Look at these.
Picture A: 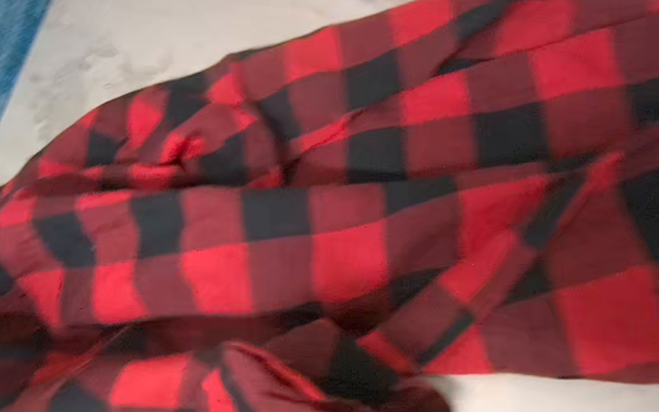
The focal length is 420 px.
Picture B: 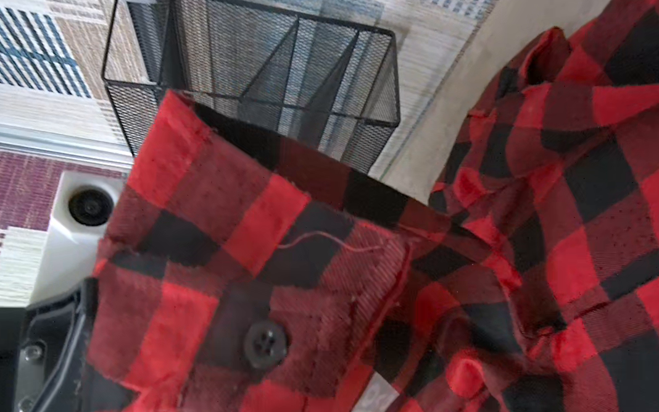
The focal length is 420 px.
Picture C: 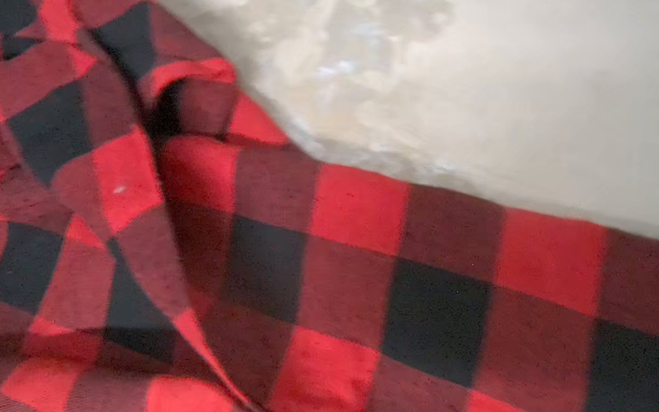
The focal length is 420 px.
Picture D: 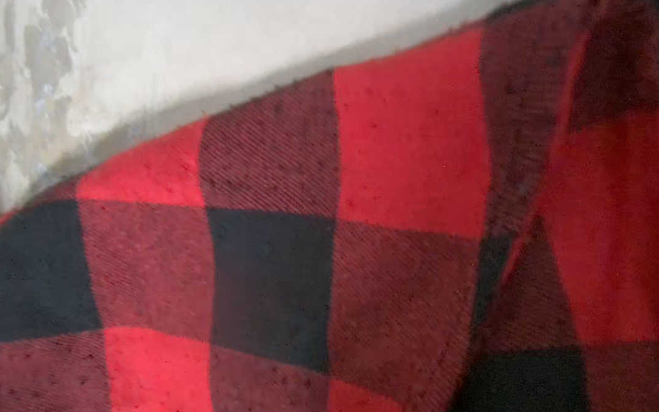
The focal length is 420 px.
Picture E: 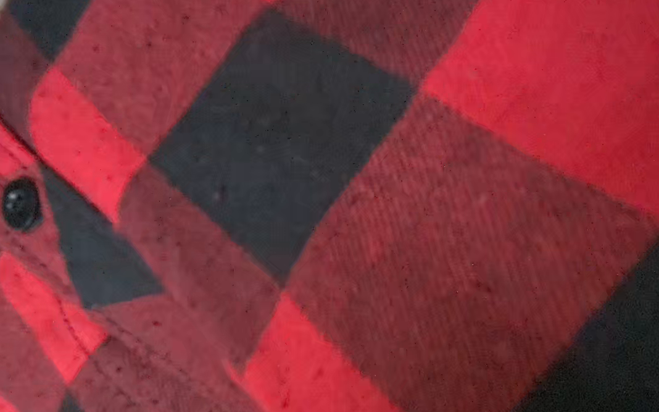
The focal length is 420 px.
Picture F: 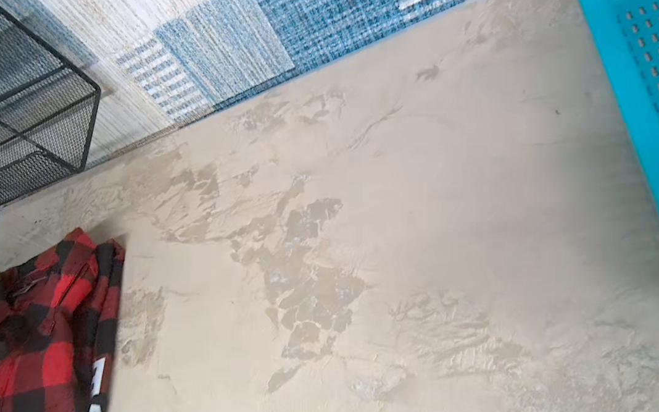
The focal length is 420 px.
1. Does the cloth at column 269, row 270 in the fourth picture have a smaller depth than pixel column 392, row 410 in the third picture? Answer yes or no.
yes
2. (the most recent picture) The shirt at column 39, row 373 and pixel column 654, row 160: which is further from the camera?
shirt at column 39, row 373
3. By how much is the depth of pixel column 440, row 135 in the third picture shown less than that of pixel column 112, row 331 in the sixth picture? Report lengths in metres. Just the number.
0.255
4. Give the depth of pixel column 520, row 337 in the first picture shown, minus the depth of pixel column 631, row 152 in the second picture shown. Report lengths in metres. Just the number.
-0.041
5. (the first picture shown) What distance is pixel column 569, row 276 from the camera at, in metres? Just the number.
0.191
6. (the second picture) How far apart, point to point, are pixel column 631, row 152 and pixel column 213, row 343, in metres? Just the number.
0.247
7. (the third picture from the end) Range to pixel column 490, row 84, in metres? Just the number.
0.082
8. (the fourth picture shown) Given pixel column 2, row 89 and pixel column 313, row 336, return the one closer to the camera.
pixel column 313, row 336
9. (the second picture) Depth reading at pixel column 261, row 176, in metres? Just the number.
0.148
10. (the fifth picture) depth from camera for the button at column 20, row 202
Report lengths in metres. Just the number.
0.114
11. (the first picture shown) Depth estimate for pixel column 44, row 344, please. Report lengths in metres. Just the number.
0.289
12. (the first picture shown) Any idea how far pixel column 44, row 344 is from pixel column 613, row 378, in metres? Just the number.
0.347
